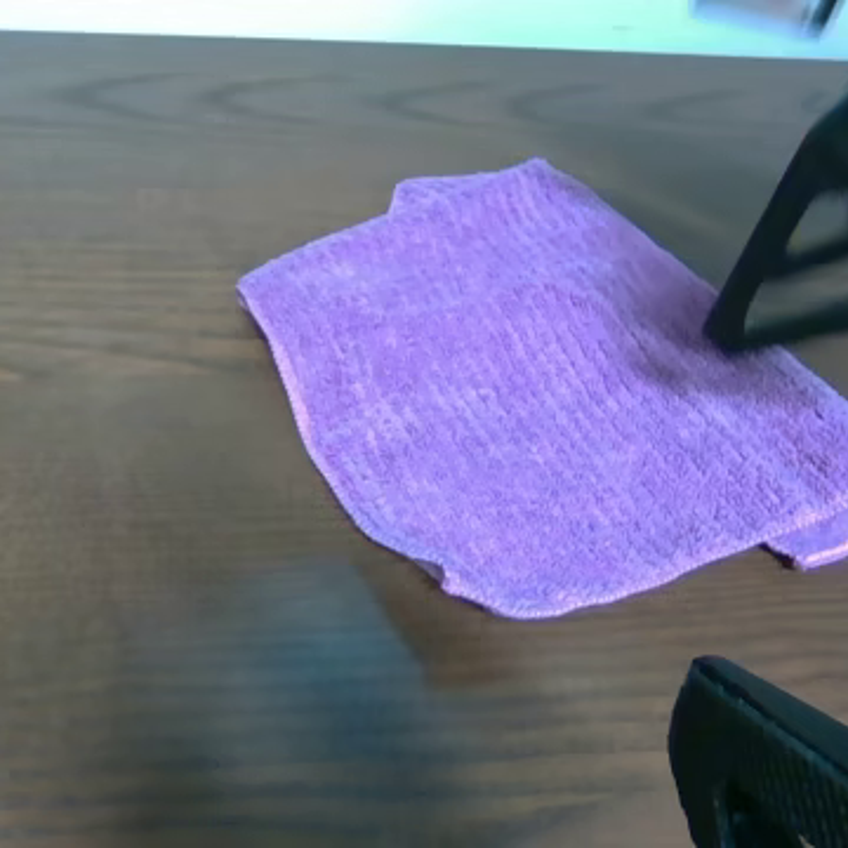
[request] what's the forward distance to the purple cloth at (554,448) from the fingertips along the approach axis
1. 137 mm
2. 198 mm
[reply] 2. 198 mm
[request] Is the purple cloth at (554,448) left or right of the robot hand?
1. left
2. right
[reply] 2. right
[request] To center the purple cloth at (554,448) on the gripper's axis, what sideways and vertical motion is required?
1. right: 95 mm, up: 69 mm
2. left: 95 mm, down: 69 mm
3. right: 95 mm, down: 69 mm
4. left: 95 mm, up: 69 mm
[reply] 3. right: 95 mm, down: 69 mm
